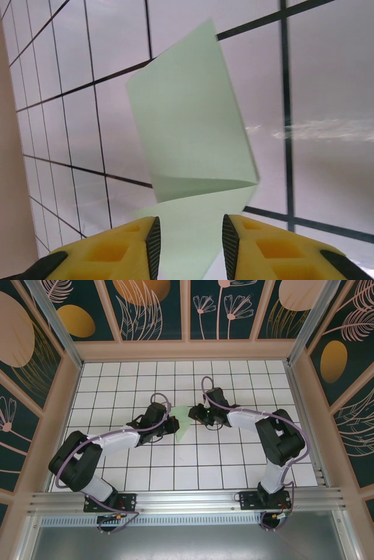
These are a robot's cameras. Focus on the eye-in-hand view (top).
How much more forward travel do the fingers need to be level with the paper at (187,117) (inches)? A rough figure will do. 3 in ahead.
